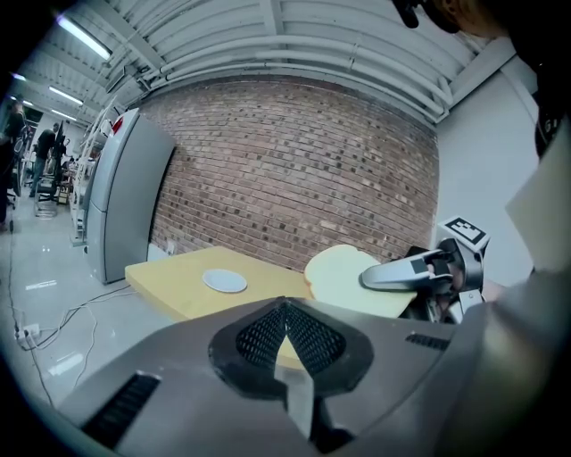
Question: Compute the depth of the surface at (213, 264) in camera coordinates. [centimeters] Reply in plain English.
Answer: Around 56.5 cm.

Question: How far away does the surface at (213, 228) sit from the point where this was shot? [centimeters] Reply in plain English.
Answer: It's roughly 108.3 cm from the lens.

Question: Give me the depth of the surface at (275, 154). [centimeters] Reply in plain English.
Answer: Maybe 102.5 cm.

